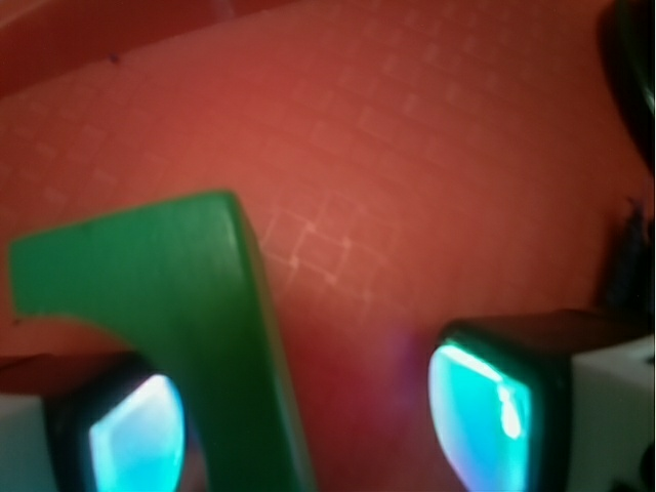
Q: Depth to the point at (401, 311), please. Give it in inches.
A: about 3.3 inches
Q: What's the distance to the point at (385, 17) from the camera position in inches?
A: about 3.7 inches
Q: What is the direct line distance between the point at (455, 279) and the point at (532, 109) in inches?
A: about 2.2 inches
Q: How far apart, point to point, are the point at (385, 17) and the point at (107, 178) in inches?
A: about 3.5 inches
Q: What's the distance from my viewpoint to the point at (455, 279) in inches?
A: about 3.4 inches
Q: depth of the point at (107, 178)
Give it in inches.
A: about 3.4 inches
Q: How far does the point at (532, 109) lie from the point of view of this shot in inches?
A: about 3.6 inches
